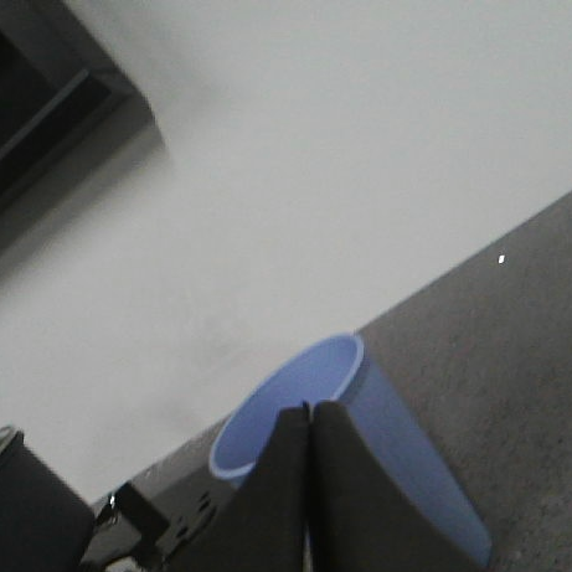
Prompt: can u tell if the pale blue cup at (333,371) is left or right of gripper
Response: The pale blue cup at (333,371)? right.

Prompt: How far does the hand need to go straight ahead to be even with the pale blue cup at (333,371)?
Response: That'd be 6.1 inches.

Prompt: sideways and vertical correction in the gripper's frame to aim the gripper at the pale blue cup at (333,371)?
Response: Move the gripper 0.4 inches right and 2.7 inches down.

